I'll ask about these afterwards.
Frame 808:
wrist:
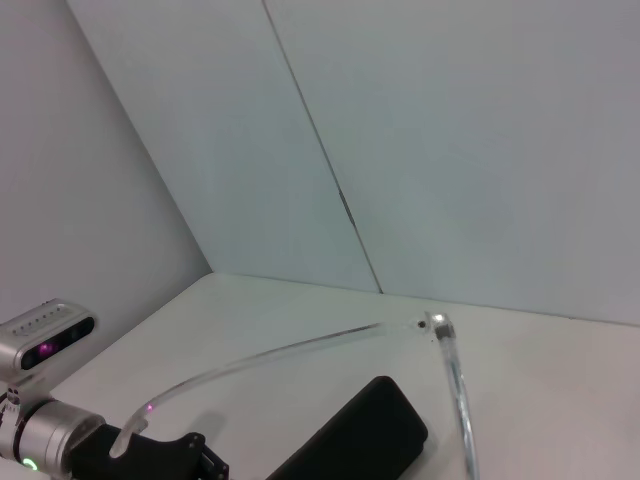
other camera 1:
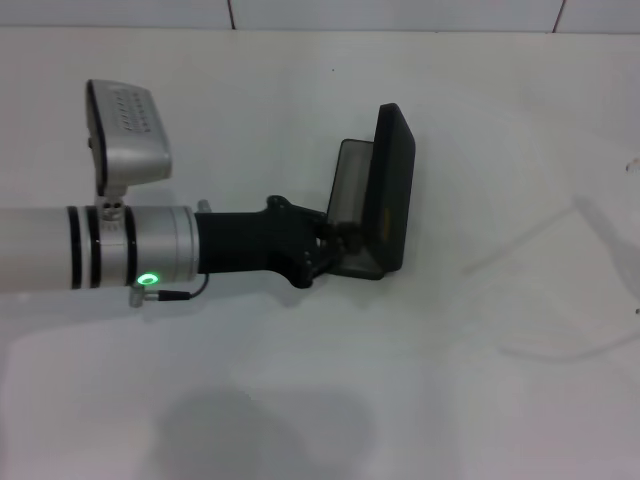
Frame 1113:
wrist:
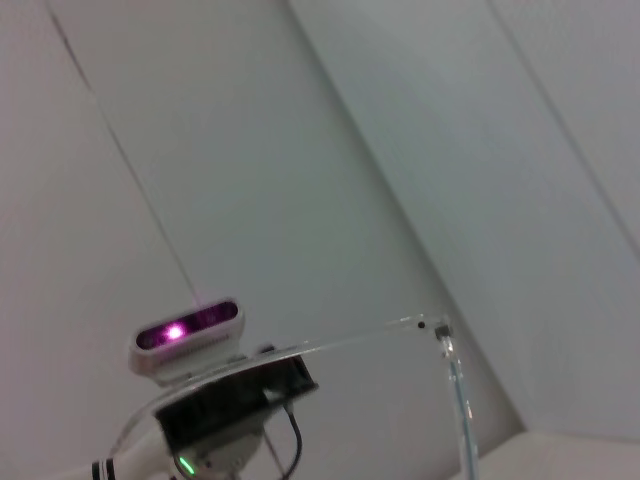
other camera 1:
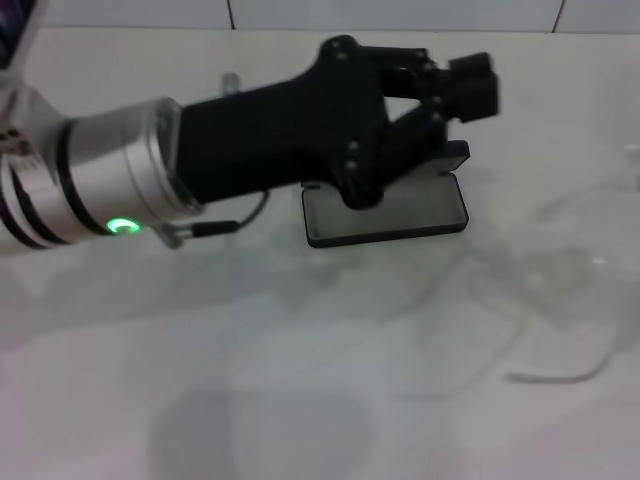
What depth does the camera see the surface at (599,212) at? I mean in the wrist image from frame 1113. The depth at the surface at (599,212) is 25.1 in.
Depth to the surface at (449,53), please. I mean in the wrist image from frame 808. The surface at (449,53) appears at a camera distance of 21.0 in.
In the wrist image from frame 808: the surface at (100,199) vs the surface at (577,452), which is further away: Between the surface at (100,199) and the surface at (577,452), the greater distance from the camera belongs to the surface at (100,199).
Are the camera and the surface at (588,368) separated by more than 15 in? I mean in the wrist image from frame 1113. yes
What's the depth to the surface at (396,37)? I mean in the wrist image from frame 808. The depth of the surface at (396,37) is 22.0 in.
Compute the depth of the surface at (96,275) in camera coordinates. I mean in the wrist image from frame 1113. Measured from the camera, the surface at (96,275) is 34.2 in away.
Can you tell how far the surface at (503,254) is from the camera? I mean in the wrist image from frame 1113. The depth at the surface at (503,254) is 32.4 in.
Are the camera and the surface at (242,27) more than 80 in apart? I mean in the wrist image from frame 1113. no
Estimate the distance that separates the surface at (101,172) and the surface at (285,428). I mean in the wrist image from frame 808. The distance separating the surface at (101,172) and the surface at (285,428) is roughly 21.4 in.
